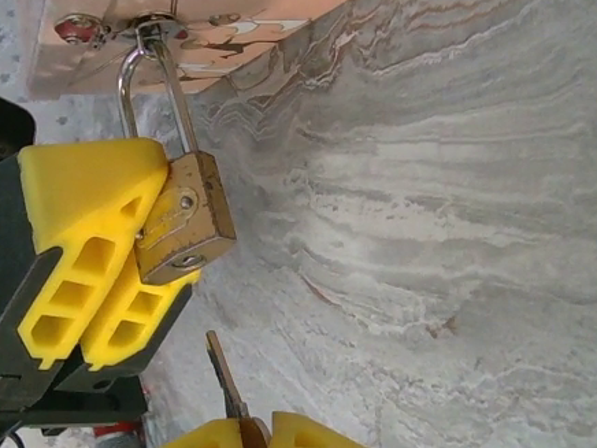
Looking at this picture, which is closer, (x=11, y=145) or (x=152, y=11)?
(x=152, y=11)

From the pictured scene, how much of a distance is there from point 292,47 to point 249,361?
0.147m

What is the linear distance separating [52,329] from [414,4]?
0.128 m

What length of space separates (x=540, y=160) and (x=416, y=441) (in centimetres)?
8.9

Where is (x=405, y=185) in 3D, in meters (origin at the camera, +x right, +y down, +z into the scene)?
(0.029, -0.010, 0.152)

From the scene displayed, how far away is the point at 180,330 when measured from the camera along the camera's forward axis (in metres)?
0.357

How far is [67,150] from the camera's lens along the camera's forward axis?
0.451ft

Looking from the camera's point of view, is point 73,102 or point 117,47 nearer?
point 117,47

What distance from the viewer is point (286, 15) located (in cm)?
17.1

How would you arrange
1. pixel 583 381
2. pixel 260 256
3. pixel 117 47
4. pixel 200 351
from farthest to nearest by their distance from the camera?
pixel 200 351 → pixel 260 256 → pixel 117 47 → pixel 583 381

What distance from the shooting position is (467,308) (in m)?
0.137

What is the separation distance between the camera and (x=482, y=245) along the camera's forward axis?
131mm

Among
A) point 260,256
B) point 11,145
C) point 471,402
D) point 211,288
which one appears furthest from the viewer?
point 211,288

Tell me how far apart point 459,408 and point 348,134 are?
3.41 inches

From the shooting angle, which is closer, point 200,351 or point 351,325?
point 351,325

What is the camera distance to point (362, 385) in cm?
18.0

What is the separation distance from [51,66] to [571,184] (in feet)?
0.521

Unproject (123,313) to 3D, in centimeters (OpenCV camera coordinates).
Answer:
(-5.1, 2.6, 15.0)

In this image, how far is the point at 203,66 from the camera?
21.6 centimetres

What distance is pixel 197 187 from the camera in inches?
5.26

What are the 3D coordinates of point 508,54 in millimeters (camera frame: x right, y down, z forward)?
(45, -36, 121)

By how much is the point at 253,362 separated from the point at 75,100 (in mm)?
509

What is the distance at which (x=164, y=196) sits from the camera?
13.8 centimetres
